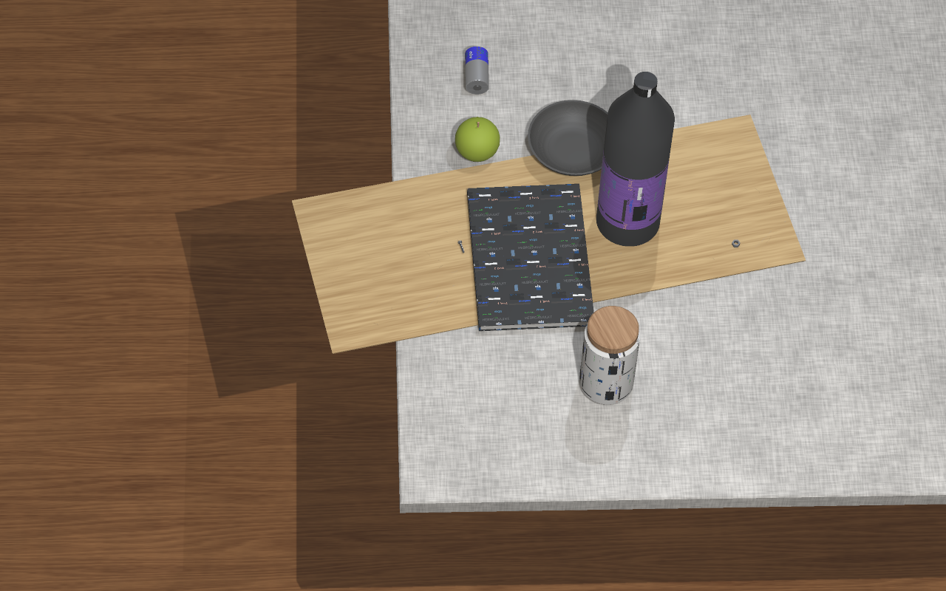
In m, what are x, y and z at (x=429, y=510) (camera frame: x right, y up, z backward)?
(-0.056, -0.278, -3.701)

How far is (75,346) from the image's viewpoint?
15.606ft

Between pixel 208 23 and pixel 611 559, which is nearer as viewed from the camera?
pixel 611 559

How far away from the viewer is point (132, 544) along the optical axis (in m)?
4.554

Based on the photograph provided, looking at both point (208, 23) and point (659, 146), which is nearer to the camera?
point (659, 146)

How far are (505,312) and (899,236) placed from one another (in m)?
0.561

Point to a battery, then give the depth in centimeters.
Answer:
[477,70], 403.2 centimeters

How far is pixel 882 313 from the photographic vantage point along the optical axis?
3864 mm

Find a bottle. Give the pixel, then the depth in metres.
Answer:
(635,164), 3.753 metres

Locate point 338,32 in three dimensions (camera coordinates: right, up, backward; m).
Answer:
(-0.242, 0.472, -5.140)

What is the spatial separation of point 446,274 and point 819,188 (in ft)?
1.773

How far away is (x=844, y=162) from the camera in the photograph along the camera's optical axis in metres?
4.003

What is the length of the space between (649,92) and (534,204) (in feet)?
1.056

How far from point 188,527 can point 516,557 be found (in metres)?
0.525

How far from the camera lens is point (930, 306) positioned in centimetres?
387.2

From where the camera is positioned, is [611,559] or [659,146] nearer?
[659,146]

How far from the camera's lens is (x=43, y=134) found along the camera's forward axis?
4996 mm

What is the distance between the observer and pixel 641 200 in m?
3.822

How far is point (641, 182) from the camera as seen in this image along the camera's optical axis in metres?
3.786
